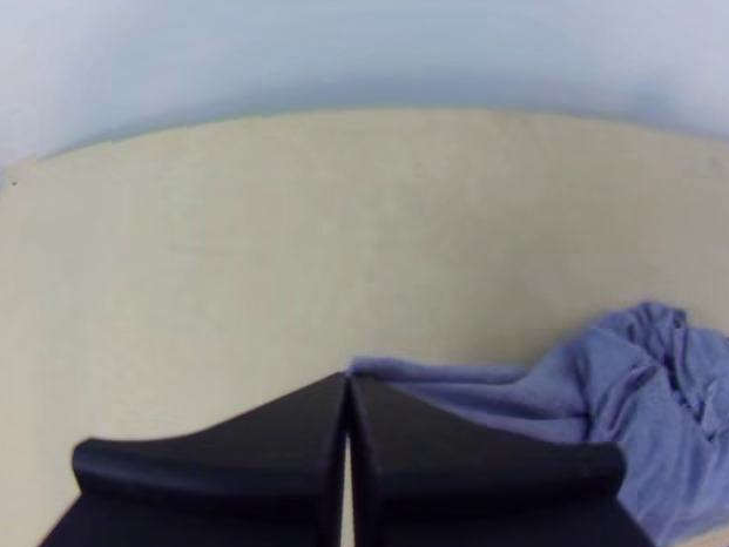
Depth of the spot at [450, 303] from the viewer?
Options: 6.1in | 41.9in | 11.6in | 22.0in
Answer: 11.6in
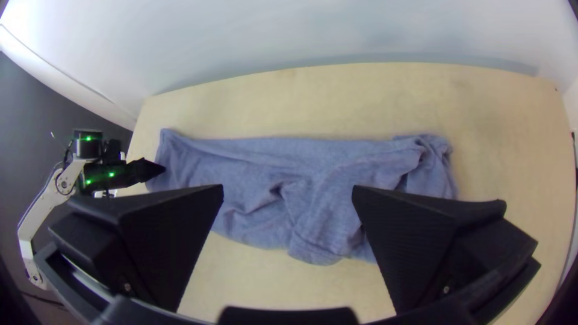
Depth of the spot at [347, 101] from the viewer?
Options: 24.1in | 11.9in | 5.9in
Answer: 11.9in
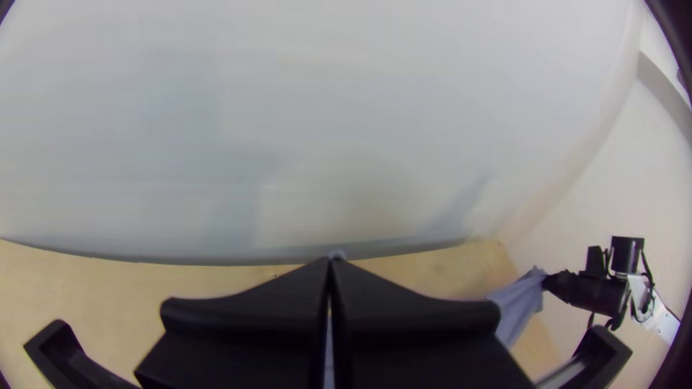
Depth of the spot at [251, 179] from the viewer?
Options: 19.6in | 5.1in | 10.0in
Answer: 10.0in
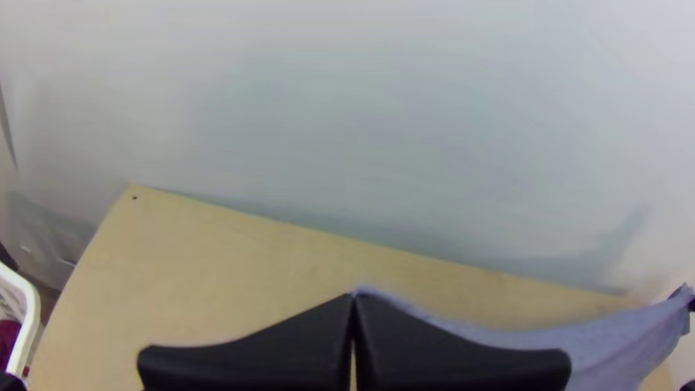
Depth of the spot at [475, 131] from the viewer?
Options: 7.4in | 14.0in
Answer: 14.0in
